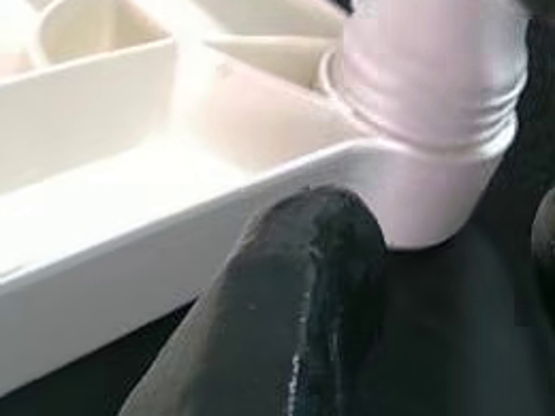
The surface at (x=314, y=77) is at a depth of 23.8 centimeters.
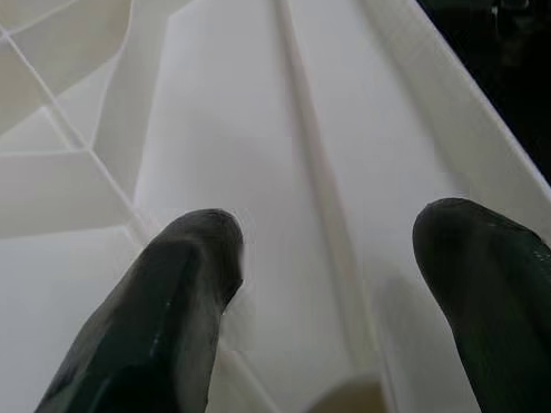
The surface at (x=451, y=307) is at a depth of 8.7 centimeters.
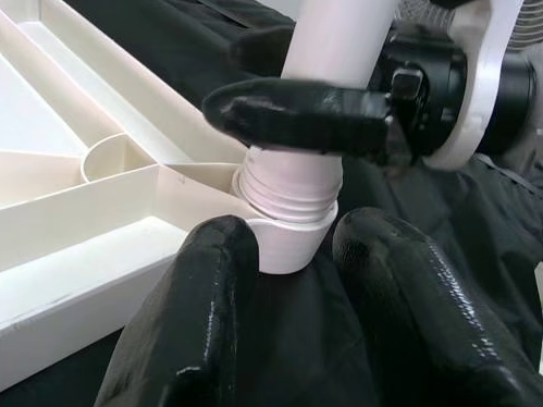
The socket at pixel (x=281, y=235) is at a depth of 22.7 centimeters.
